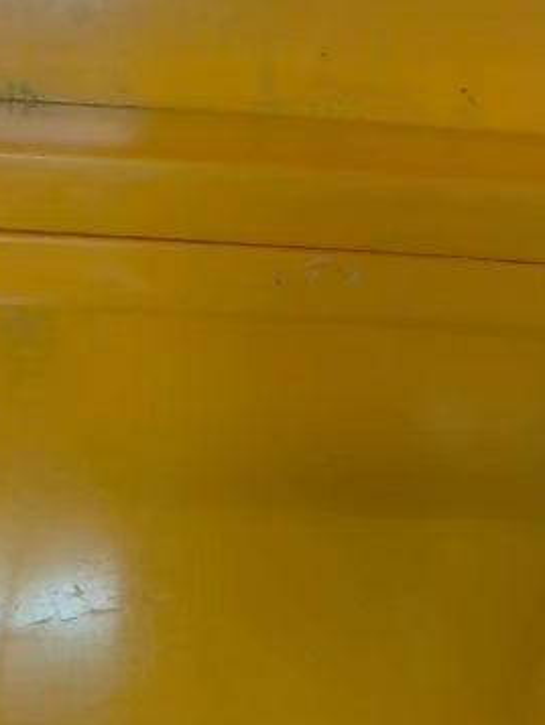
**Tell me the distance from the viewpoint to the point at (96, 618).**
About 26.2 cm from the camera.

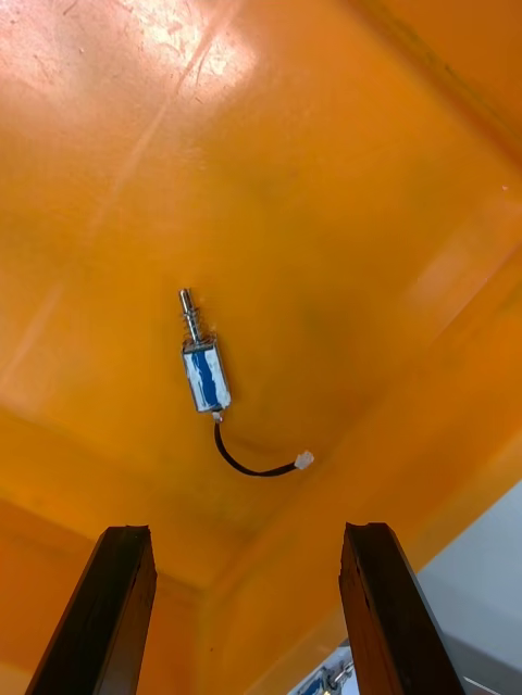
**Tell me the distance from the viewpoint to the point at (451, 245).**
About 18.3 cm from the camera.

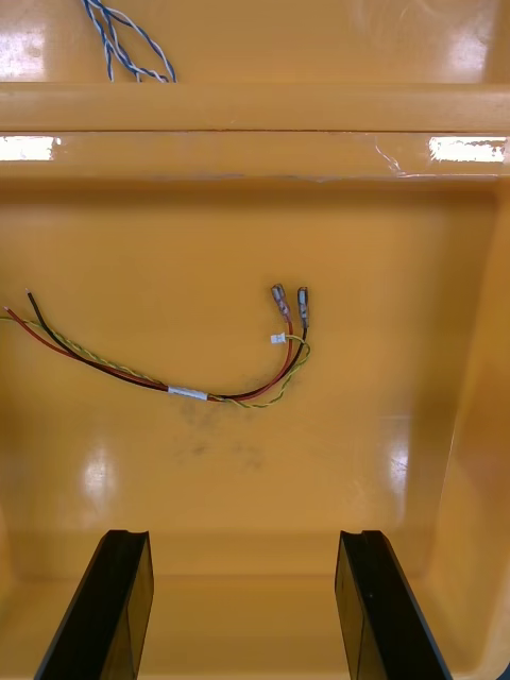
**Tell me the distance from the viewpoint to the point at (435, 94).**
About 14.5 cm from the camera.

